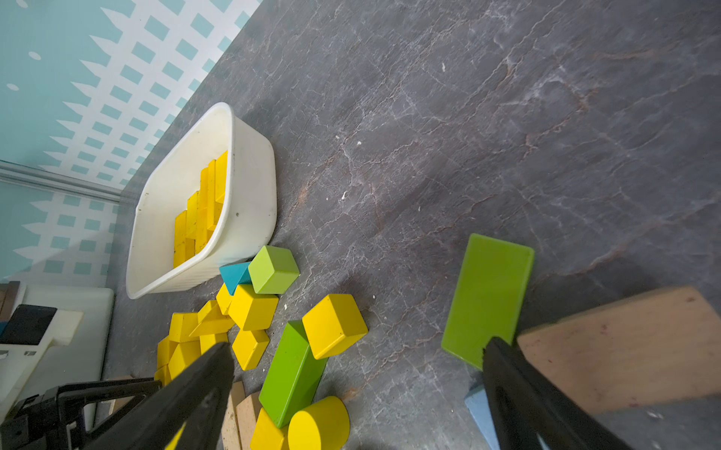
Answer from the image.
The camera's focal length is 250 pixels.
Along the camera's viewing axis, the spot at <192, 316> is 11.9 inches out.
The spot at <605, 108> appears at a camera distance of 5.3 inches.
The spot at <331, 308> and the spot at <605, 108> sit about 7.5 inches from each other.
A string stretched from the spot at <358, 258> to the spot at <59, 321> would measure 11.8 inches.
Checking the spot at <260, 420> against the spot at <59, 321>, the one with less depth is the spot at <260, 420>.
